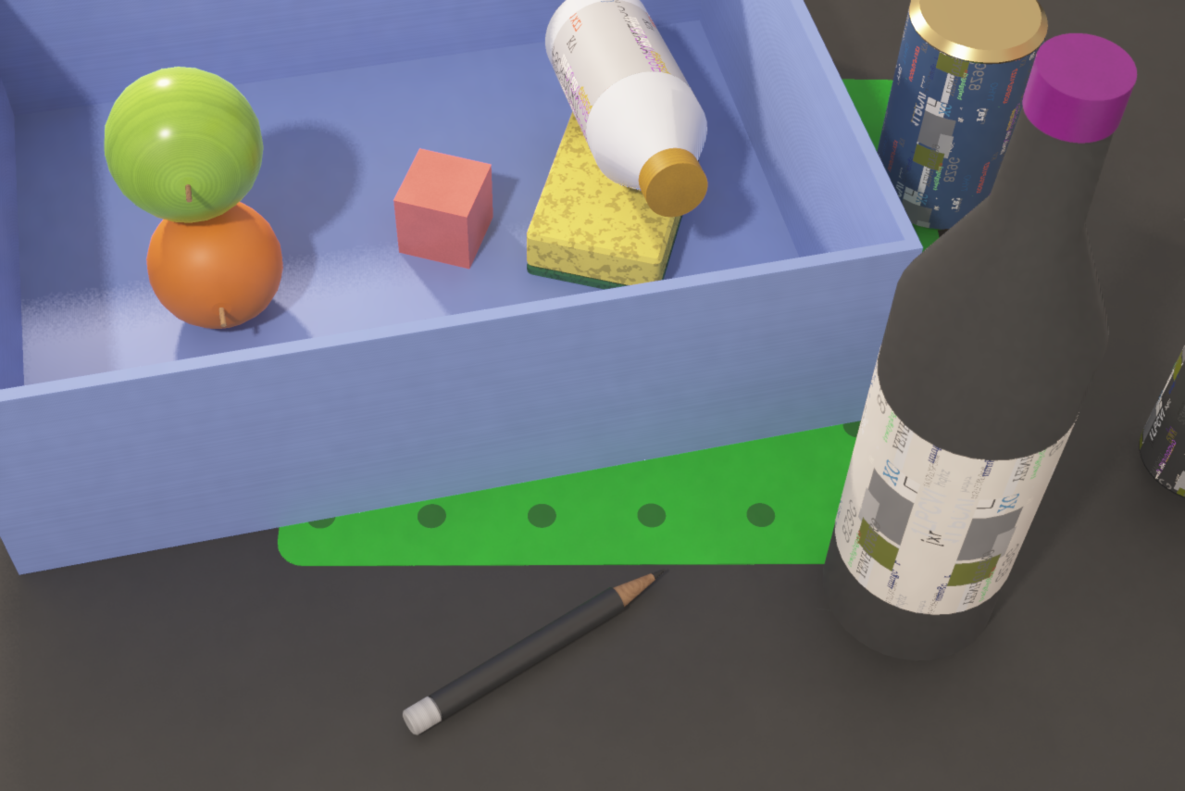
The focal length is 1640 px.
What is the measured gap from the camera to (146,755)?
2.201 ft

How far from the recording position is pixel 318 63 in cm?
91.2

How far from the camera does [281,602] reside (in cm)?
71.6

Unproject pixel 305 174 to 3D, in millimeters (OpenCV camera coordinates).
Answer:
(-153, -117, 869)

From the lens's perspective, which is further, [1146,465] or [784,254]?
[784,254]

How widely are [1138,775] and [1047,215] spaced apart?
278 millimetres

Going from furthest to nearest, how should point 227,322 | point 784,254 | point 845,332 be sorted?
point 784,254 → point 227,322 → point 845,332

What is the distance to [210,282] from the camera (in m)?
0.759

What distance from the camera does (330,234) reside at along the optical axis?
84.3 cm

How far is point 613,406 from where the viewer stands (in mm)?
726

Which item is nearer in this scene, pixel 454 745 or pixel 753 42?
pixel 454 745

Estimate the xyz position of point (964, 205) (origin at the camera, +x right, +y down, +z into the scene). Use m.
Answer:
(0.191, -0.098, 0.841)

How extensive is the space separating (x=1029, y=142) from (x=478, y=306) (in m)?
0.369

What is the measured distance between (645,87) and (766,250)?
0.119 metres

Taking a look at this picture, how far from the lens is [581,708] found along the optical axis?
2.258ft

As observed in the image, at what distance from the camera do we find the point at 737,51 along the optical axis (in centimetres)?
88.8

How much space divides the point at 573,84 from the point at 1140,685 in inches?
15.25
